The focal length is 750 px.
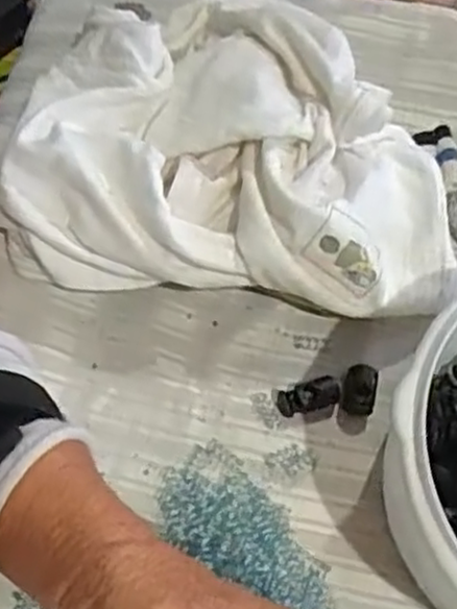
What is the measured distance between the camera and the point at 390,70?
445mm

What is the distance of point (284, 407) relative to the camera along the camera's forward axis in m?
0.342

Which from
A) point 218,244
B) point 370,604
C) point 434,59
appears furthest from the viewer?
point 434,59

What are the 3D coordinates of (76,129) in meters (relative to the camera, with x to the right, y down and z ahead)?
(-0.069, -0.079, 0.345)

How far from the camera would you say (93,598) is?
22.4cm

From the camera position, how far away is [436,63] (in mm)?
441

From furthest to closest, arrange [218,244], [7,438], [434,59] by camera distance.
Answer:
[434,59] → [218,244] → [7,438]

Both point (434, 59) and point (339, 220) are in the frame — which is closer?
point (339, 220)

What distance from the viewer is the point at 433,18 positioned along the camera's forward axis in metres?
0.457

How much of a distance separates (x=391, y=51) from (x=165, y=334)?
21.8cm

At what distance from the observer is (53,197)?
0.332 m

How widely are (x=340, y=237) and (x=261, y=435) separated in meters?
0.094

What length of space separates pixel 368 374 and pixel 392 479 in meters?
0.048

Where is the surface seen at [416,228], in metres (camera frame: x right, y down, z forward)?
(0.089, -0.035, 0.369)

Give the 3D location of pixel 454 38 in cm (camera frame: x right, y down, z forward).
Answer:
(12.7, -15.0, 45.1)

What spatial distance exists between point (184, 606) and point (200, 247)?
0.164 meters

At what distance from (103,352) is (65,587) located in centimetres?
13.4

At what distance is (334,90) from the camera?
14.08 inches

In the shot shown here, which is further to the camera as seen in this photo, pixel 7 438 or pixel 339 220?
pixel 339 220

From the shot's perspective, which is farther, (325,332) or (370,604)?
(325,332)

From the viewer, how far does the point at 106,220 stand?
32.8 cm

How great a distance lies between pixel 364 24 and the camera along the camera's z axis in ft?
1.499

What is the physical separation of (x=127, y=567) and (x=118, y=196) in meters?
0.166
